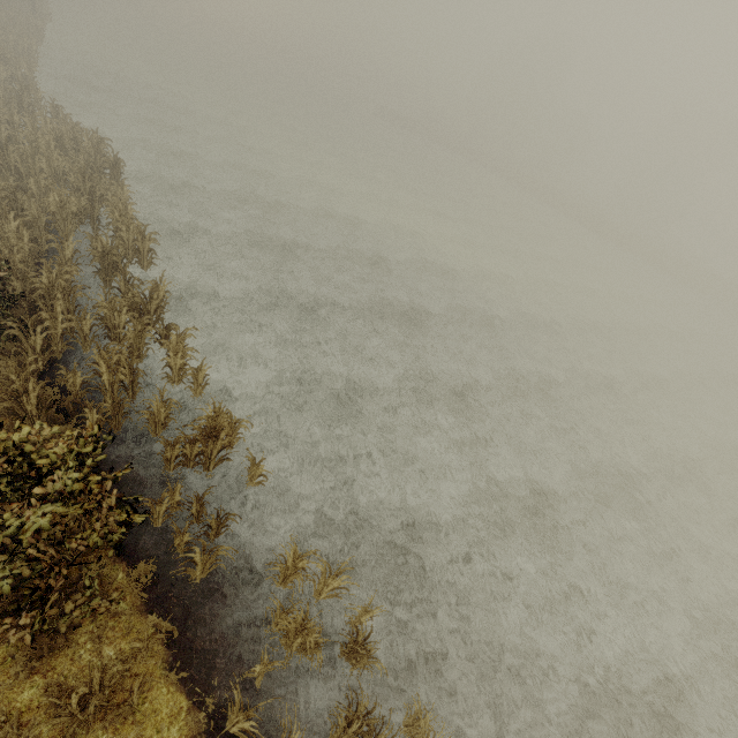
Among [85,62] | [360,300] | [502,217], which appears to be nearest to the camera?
[360,300]

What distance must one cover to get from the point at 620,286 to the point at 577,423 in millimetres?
26782

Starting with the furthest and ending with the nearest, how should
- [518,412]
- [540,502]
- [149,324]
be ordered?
[518,412] → [540,502] → [149,324]

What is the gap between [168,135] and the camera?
24.8m

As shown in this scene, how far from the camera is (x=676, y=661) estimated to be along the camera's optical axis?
9.80 meters

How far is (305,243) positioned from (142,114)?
17779mm

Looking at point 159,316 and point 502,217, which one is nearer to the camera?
point 159,316

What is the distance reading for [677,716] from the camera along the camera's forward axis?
28.9 feet

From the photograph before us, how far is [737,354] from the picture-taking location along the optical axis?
31.4 meters

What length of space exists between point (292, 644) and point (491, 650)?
4753mm

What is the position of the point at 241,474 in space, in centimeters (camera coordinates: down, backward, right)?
(271, -949, -328)

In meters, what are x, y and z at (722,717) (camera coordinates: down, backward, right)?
(8.64, -9.14, 8.76)

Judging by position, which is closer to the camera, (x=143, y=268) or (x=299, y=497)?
(x=299, y=497)

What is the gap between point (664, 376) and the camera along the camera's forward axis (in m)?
23.2

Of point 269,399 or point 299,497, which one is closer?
point 299,497

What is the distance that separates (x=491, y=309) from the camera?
21719mm

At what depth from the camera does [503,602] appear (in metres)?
9.38

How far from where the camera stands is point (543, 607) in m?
9.65
